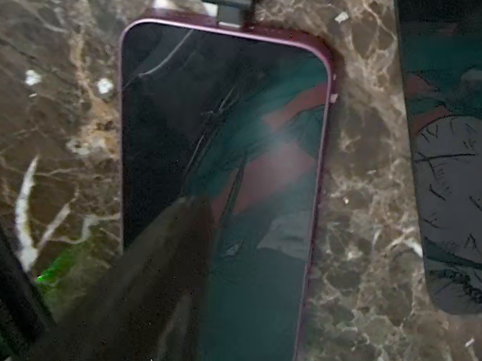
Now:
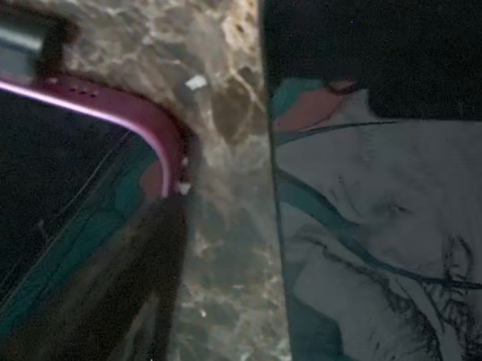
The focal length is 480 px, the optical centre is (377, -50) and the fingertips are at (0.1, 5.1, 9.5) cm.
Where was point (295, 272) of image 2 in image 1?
[415, 146]
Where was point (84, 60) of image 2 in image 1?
[269, 13]
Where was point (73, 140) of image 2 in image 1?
[267, 69]
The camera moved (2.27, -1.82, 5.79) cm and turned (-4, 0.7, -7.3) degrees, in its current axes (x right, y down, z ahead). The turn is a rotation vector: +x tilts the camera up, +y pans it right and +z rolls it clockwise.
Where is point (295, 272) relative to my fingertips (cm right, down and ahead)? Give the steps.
Same point in image 1: (415, 146)
Lens distortion: small
Corrected for the turn = (415, 146) rotated by (4, -0.7, 7.3) degrees = (386, 111)
Disparity in y = 111 - 272 = -161 px
Pixels from centre = 111 - (-50) = 161 px
Depth = (focal length * move down - pixels from centre * move ahead) / disparity = (480 * (-1.82) - 161 * 5.79) / (-161) = (-873.6 - 932.19) / (-161) = -1805.79 / (-161) = 11.2 cm
Right of the camera: about -1.9 cm
Down from the camera: about 7.0 cm
Offset = (right, down, depth) - fingertips = (-1.9, 7.0, 11.2) - (0.1, 5.1, 9.5) = (-2.0, 1.9, 1.7) cm
Is that point where the fingertips would close? no
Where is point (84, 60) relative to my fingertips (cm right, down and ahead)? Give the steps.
Same point in image 1: (269, 13)
Lens distortion: small
Corrected for the turn = (269, 13) rotated by (4, -0.7, 7.3) degrees = (258, -35)
Disparity in x = 258 - 84 = 174 px
Pixels from centre = 258 - 377 = -119 px
Depth = (focal length * move right - pixels from centre * move ahead) / disparity = (480 * 2.27 - (-119) * 5.79) / 174 = (1089.6 - (-689.01)) / 174 = 1778.61 / 174 = 10.2 cm
Right of the camera = (x - centre x) * depth / focal length = (84 - 377) * 10.2 / 480 = -6.2 cm
Down from the camera = (y - centre y) * depth / focal length = (60 - (-50)) * 10.2 / 480 = 2.3 cm
Offset = (right, down, depth) - fingertips = (-6.2, 2.3, 10.2) - (0.1, 5.1, 9.5) = (-6.3, -2.8, 0.7) cm
Is that point where the fingertips would close? no
